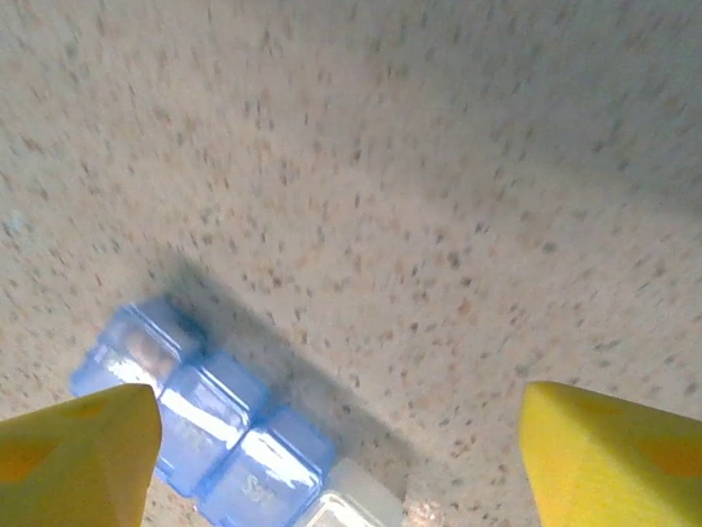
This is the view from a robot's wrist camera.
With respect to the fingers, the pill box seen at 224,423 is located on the left.
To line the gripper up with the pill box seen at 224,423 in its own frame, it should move 35 millimetres to the left and 57 millimetres down.
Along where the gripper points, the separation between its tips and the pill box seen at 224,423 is 47 millimetres.
